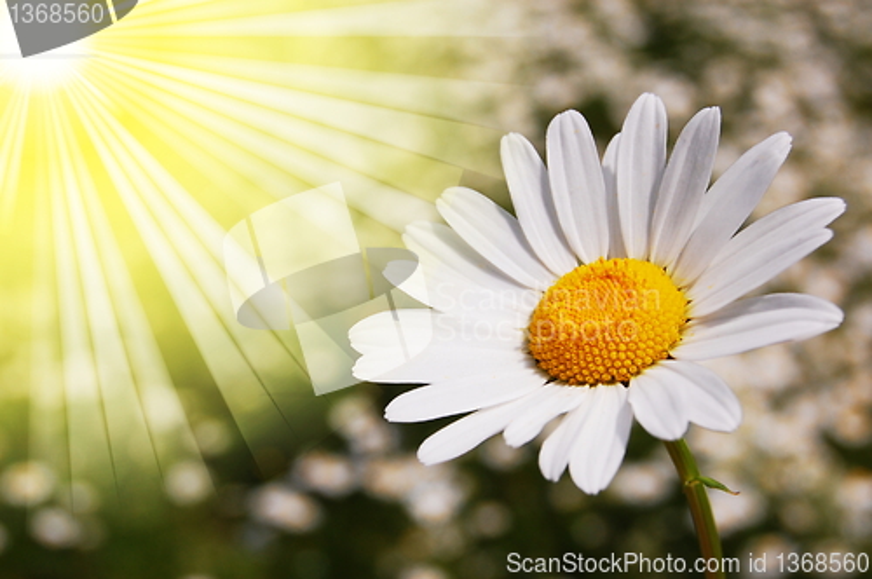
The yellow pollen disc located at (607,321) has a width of 1.5 cm.
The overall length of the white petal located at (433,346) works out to 1.7 cm.
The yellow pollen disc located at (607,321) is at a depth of 9.8 cm.
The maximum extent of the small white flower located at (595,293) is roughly 4.9 cm.
